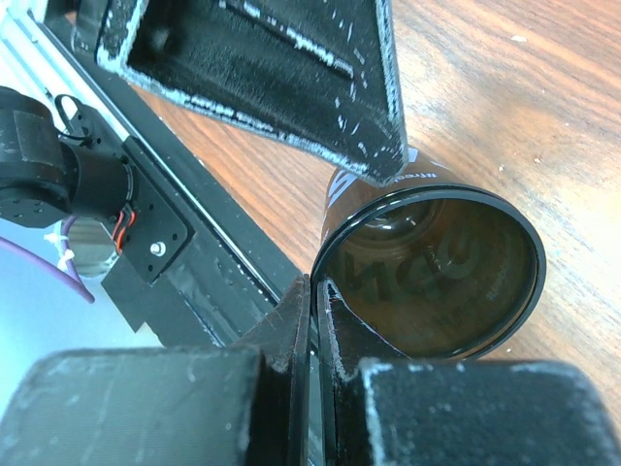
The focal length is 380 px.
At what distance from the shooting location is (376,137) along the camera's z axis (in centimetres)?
10.7

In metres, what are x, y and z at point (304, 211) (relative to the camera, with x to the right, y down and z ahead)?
(-0.011, -0.023, 0.311)

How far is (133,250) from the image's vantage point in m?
0.364

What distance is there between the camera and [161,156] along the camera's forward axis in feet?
1.219

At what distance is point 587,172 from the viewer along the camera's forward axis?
0.239m

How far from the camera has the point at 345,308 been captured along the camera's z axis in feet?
0.357

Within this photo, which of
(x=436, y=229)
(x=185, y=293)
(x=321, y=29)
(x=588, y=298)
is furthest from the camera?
(x=185, y=293)

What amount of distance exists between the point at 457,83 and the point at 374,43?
0.207 m

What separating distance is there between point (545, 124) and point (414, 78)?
9.5 cm

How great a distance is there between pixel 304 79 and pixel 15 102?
275 mm

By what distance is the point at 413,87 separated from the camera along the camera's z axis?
281 mm

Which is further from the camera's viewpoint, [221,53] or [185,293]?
[185,293]

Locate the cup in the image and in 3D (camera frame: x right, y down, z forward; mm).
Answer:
(437,262), at (57, 11, 182)

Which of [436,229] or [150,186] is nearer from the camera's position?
[436,229]

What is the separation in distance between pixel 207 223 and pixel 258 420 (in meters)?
0.323

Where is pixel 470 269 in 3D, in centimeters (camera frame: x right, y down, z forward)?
(6.9, 1.4, 17.2)

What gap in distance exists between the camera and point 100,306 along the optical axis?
38.3 cm

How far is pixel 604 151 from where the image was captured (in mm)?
236
